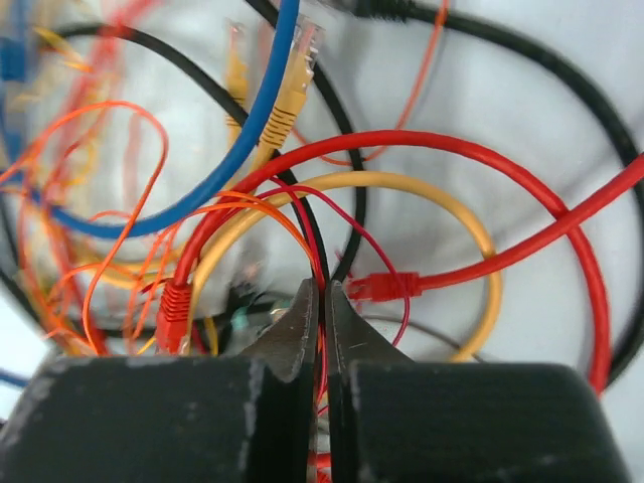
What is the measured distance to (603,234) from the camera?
0.15 m

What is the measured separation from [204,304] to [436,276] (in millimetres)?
130

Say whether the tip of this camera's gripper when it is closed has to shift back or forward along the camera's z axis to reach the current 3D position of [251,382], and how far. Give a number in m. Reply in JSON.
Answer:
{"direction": "back", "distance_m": 0.117}

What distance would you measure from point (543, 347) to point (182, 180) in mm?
195

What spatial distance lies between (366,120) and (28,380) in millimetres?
340

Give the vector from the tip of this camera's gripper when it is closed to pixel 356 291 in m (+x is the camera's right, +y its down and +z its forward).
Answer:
(0.015, 0.005, 0.035)

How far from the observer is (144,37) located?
190 millimetres

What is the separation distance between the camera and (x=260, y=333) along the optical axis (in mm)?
207

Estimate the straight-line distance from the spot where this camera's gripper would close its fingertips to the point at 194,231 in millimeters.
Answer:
55

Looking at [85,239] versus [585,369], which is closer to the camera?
[585,369]

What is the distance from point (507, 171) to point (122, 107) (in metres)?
0.20

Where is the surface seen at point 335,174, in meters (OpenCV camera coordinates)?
(0.004, -0.027, 0.153)

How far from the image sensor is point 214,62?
0.19 metres

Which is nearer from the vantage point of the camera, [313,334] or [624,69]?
[313,334]

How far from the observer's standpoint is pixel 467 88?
0.511 feet

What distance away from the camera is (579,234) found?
0.15 metres

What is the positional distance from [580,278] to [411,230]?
70mm

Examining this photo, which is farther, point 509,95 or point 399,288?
point 399,288

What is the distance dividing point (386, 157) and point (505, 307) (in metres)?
0.08

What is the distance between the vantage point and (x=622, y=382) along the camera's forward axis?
0.16 meters

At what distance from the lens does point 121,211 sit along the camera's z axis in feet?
0.77

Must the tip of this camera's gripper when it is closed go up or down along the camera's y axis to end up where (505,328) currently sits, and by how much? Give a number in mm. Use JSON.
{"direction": "down", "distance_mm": 20}

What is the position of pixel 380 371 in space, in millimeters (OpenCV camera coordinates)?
(5, 11, 33)

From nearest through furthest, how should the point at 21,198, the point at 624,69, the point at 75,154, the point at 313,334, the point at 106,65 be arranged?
the point at 313,334 → the point at 624,69 → the point at 106,65 → the point at 75,154 → the point at 21,198

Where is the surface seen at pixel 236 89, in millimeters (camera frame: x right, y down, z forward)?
(-42, -73, 185)

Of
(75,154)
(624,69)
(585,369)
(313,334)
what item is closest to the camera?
(313,334)

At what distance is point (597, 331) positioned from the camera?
0.16 meters
